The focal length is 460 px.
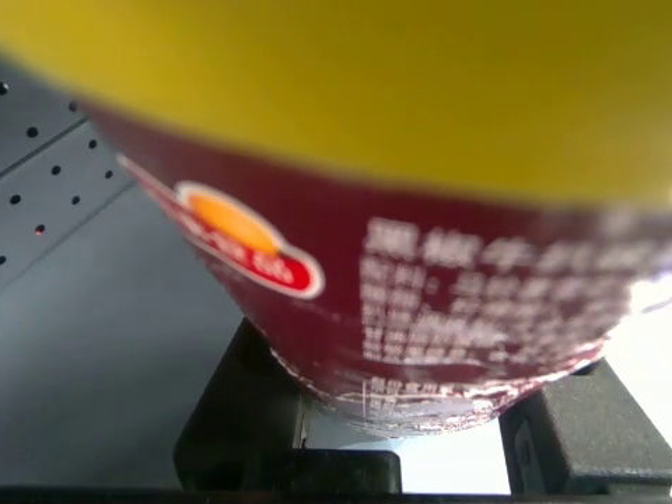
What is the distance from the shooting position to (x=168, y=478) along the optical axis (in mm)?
205

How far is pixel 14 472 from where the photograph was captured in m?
0.204

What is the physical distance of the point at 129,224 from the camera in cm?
28.3

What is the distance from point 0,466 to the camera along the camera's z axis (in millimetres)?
205

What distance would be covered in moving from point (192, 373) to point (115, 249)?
91 mm

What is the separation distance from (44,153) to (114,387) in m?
0.124

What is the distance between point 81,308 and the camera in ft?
0.824

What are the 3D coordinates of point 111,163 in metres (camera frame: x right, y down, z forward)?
(-0.132, -0.053, 0.279)

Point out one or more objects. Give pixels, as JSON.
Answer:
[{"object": "can", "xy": [445, 280]}]

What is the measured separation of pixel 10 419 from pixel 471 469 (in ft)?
0.705

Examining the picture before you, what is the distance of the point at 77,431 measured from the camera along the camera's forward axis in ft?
0.706

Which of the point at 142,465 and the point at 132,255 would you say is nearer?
the point at 142,465

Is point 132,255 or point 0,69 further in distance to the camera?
point 132,255

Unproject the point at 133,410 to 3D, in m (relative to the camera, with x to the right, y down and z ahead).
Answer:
(-0.096, 0.075, 0.222)

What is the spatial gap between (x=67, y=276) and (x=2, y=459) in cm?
9.5

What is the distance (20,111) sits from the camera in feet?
0.732

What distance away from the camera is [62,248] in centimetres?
27.1
